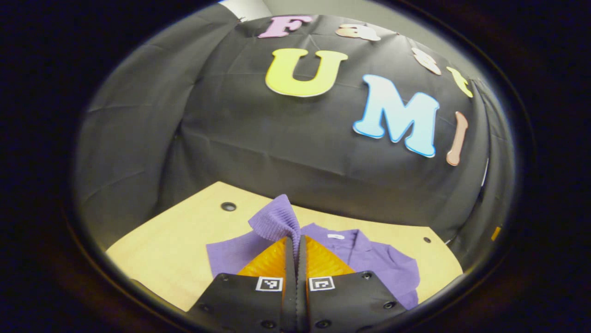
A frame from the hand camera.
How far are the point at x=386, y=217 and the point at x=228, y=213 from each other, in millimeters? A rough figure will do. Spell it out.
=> six hundred ninety-seven millimetres
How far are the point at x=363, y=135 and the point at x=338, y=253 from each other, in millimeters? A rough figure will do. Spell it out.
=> four hundred ninety millimetres
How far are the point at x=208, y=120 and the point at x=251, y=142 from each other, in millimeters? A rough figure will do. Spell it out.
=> three hundred twelve millimetres
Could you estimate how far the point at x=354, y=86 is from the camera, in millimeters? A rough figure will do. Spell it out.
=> five hundred four millimetres
